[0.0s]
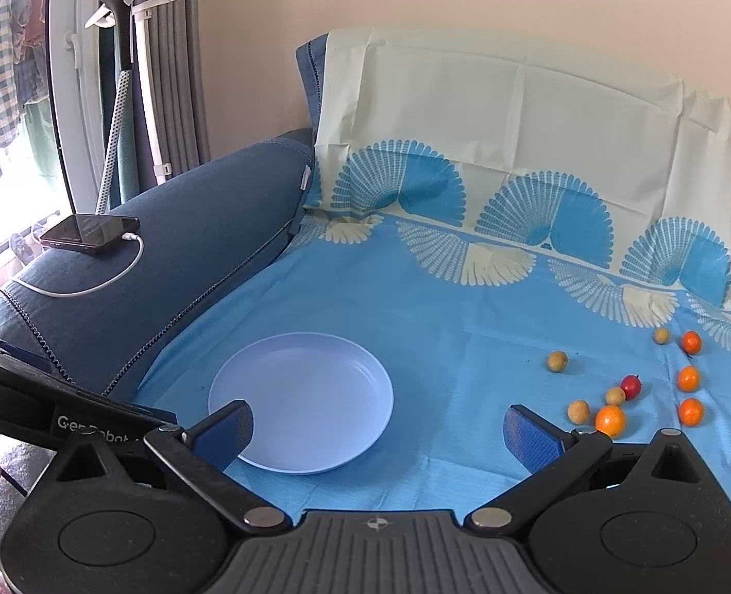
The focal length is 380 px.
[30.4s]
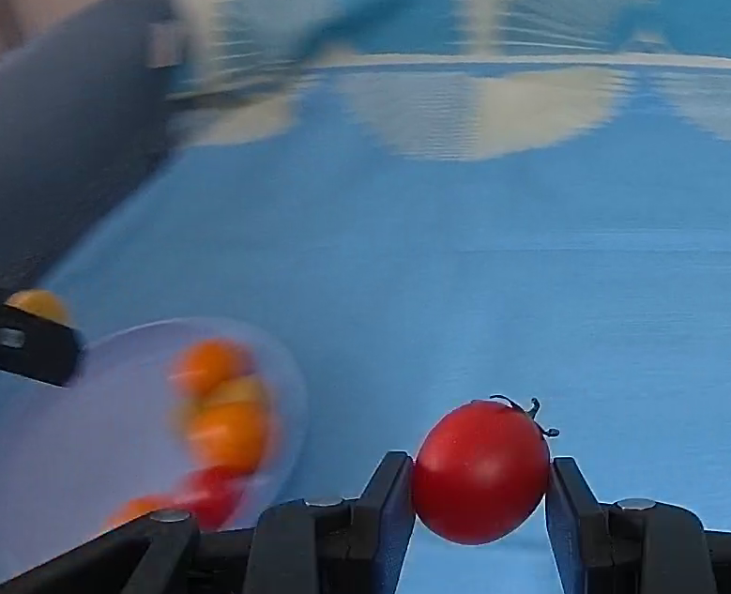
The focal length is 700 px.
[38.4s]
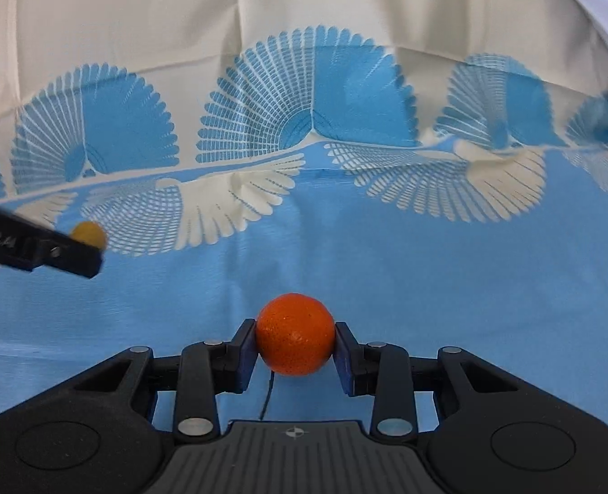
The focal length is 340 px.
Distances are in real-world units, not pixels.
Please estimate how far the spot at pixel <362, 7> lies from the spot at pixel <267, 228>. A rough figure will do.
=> 27cm.
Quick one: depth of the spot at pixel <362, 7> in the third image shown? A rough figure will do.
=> 30cm.
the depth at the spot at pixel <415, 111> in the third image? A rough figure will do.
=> 35cm.
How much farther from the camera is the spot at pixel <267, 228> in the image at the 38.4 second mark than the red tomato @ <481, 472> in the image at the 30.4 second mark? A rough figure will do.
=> 15cm.
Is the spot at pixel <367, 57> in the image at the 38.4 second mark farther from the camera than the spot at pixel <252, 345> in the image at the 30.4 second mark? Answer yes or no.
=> No.
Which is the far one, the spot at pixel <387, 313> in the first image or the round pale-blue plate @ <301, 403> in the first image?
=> The spot at pixel <387, 313> in the first image.
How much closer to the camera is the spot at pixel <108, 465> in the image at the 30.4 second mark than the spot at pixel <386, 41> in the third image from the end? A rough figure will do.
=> 25cm.
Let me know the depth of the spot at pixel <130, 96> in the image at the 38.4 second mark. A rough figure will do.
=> 34cm.
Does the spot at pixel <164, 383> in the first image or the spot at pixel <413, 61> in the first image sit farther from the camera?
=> The spot at pixel <413, 61> in the first image.
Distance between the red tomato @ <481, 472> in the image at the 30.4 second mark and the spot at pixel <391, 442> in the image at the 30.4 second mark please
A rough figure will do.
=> 22cm.
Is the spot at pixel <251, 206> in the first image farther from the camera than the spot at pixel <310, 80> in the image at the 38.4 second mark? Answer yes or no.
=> Yes.
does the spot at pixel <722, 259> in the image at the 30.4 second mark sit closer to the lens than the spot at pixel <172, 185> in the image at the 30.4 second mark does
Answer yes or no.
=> Yes.
